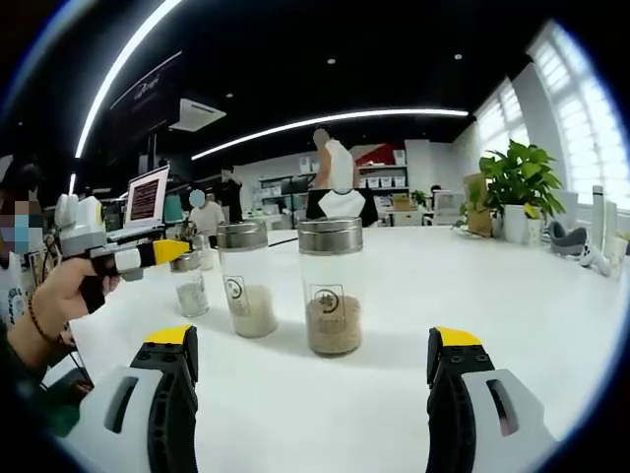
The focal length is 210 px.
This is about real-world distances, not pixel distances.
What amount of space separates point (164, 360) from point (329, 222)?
0.131 metres

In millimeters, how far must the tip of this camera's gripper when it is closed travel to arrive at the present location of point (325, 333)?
42

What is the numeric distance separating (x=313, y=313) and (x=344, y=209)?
1233mm

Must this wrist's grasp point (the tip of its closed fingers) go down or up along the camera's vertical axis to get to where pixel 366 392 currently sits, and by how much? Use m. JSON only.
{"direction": "down", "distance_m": 0.058}

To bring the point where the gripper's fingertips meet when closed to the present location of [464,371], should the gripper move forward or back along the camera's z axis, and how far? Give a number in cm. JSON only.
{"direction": "back", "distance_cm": 7.9}

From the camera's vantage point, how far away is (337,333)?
0.524 feet

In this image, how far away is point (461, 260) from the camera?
388 mm

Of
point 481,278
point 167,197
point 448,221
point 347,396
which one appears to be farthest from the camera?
point 448,221

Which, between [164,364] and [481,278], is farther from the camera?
[481,278]

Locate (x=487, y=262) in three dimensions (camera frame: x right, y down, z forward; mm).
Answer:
(391, 59, 341)

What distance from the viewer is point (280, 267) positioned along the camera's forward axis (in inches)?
18.47

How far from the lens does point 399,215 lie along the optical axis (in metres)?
2.560

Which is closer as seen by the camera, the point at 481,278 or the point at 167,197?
the point at 481,278

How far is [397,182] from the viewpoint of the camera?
4.488 metres

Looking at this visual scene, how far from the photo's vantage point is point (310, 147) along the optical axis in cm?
492.4

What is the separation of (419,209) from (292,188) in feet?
7.829

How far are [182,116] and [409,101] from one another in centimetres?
380.2

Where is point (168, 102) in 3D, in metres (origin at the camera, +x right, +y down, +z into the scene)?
(-0.528, -0.489, 0.504)

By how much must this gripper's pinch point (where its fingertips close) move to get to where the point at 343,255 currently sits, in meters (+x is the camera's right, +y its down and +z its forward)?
(0.010, -0.041, 0.022)

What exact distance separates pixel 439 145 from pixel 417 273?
5206mm

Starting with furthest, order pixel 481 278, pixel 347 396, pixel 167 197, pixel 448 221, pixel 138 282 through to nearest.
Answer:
pixel 448 221
pixel 167 197
pixel 138 282
pixel 481 278
pixel 347 396

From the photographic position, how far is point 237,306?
193 mm

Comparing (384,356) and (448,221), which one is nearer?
(384,356)

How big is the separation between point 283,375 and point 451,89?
3956 mm

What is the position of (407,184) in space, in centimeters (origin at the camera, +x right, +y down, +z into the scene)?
(219.5, -120.9, 440.8)

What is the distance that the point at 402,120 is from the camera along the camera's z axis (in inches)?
151.96

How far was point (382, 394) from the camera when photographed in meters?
0.112
